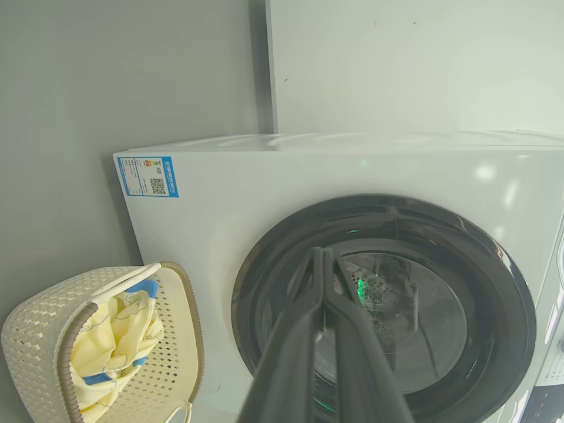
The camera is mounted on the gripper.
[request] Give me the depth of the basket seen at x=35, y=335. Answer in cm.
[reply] I'd estimate 34.8 cm.
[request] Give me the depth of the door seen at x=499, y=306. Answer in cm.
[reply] I'd estimate 34.5 cm.
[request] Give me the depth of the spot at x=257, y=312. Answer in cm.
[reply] I'd estimate 46.6 cm.
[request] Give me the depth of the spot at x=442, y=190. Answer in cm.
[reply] I'd estimate 33.7 cm.
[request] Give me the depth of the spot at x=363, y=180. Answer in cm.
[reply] I'd estimate 36.2 cm.
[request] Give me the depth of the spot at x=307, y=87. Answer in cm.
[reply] I'd estimate 73.2 cm.
